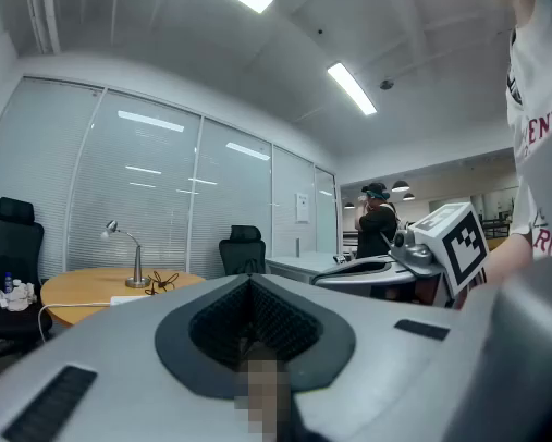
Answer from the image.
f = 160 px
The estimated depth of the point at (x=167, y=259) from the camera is 1.29 m.
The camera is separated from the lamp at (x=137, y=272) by 0.75 m.
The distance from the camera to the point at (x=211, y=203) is 1.62 m.
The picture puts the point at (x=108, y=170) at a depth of 0.90 m.
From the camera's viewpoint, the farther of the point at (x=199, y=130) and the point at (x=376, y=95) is the point at (x=376, y=95).
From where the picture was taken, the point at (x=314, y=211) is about 2.98 m away.
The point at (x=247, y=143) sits 1.98 m from the camera.
